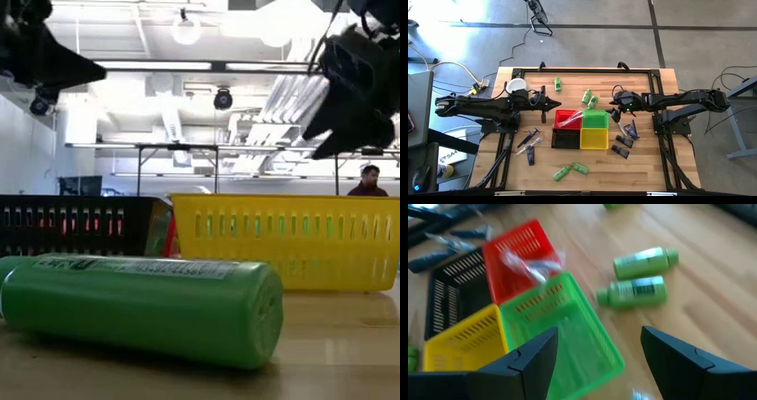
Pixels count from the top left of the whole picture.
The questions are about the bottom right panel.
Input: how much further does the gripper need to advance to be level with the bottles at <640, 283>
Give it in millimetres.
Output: 150
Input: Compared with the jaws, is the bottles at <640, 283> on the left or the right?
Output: right
